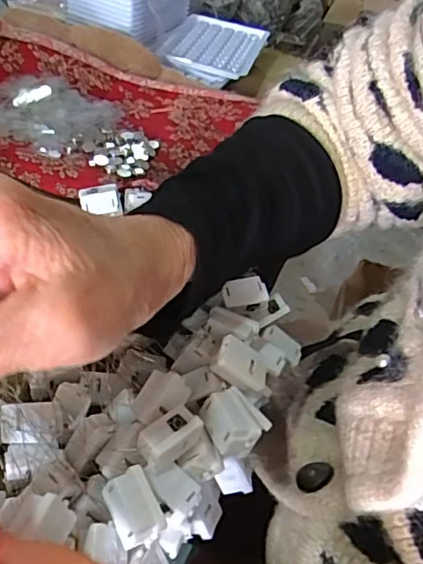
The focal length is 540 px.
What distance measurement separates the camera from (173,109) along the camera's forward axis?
49.4 cm

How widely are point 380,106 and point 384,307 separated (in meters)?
0.106

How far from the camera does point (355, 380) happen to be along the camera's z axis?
260 millimetres

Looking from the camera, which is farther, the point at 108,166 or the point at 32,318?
the point at 108,166

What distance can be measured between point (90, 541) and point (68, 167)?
0.276 metres

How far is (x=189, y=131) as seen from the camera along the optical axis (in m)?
0.470

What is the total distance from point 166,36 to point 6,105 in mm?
224

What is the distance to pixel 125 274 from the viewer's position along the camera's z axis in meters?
0.178

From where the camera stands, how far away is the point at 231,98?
518mm

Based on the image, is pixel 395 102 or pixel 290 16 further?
pixel 290 16

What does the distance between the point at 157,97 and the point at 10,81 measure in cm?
13.8

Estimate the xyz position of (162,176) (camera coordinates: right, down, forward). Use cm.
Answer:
(-4.1, -8.7, 43.1)

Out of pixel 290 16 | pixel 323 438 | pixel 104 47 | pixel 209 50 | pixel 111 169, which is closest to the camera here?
pixel 323 438

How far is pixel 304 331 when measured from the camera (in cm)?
47.9

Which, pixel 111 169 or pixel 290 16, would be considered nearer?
pixel 111 169

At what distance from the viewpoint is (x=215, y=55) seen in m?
0.575

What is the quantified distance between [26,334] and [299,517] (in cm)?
20.8

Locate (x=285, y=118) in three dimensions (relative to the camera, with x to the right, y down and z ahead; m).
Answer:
(0.041, -0.096, 0.315)

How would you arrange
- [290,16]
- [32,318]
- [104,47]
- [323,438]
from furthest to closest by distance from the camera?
1. [290,16]
2. [104,47]
3. [323,438]
4. [32,318]

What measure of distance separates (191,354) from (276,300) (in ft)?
0.225

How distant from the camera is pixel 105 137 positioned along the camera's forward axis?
44.3 centimetres

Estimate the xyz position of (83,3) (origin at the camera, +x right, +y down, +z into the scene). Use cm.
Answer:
(-13.8, -30.1, 55.0)

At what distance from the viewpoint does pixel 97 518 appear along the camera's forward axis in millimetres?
229
